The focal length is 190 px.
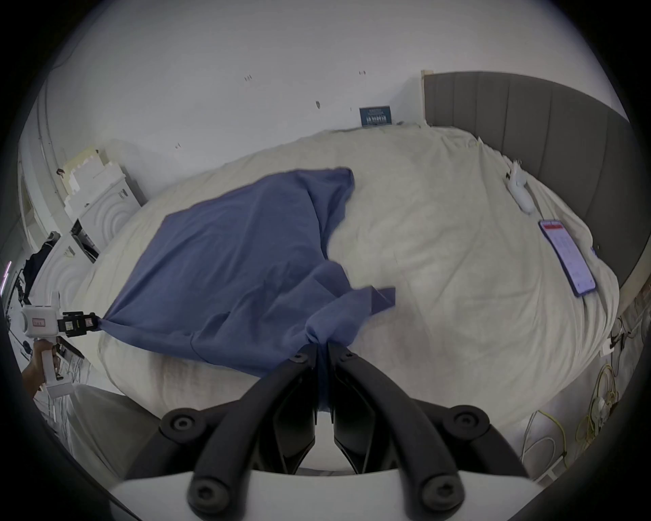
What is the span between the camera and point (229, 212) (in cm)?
39.3

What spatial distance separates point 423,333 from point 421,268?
81 millimetres

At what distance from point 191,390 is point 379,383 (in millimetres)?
261

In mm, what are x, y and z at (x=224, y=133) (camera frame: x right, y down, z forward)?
(-622, -783, 908)

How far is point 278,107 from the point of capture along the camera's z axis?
0.834 meters

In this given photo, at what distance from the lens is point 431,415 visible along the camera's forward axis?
0.154 ft

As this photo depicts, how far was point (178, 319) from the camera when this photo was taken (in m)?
0.236

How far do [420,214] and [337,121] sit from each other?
952 millimetres

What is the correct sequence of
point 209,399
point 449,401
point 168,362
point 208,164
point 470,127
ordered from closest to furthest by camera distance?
point 449,401 < point 209,399 < point 168,362 < point 470,127 < point 208,164

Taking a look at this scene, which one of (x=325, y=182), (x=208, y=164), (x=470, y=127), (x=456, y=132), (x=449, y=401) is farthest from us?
(x=208, y=164)

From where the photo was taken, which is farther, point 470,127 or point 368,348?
point 470,127

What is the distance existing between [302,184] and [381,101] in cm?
93.2

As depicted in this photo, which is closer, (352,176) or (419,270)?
(419,270)

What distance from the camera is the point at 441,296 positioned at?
18.6cm

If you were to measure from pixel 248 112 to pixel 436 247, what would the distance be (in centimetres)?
119.2

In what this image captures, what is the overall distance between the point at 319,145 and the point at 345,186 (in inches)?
17.57

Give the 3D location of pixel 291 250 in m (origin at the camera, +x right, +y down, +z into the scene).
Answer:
(-0.050, -0.016, 0.273)

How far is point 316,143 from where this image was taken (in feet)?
2.312

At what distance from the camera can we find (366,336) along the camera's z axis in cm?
18.0

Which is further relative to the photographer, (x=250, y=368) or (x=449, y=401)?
(x=250, y=368)

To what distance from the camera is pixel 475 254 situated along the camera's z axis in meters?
0.207

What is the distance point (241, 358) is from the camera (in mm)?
170

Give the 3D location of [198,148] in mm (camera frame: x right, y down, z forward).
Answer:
(-841, -747, 950)
